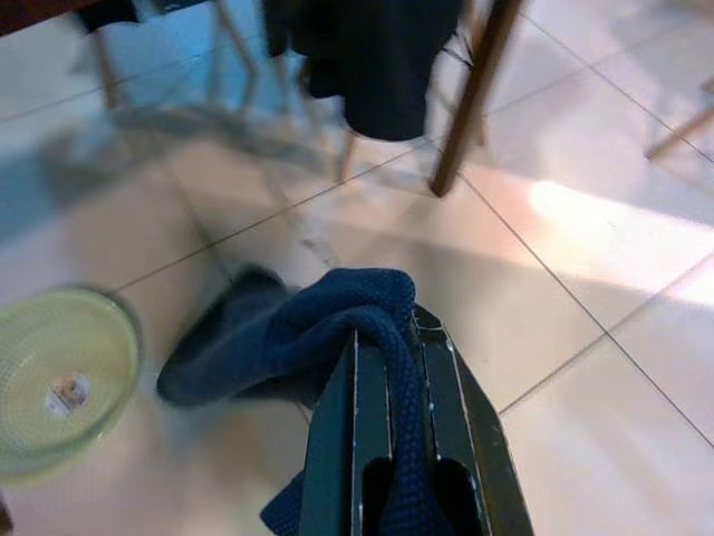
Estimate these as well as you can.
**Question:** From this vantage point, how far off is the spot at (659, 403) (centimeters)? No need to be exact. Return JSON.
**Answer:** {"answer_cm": 82}

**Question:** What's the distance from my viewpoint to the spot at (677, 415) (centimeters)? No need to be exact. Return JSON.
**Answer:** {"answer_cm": 80}

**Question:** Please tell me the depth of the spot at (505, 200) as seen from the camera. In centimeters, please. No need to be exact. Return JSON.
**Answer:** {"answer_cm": 101}

